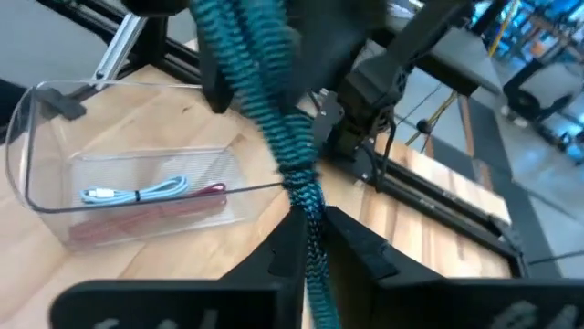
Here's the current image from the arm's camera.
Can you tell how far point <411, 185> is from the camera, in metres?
0.543 m
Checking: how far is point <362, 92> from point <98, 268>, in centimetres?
37.4 cm
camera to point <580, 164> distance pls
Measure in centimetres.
349.3 cm
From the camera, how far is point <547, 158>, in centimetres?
323.0 cm
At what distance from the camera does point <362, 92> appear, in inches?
16.2 in
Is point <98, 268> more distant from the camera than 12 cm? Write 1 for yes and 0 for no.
1
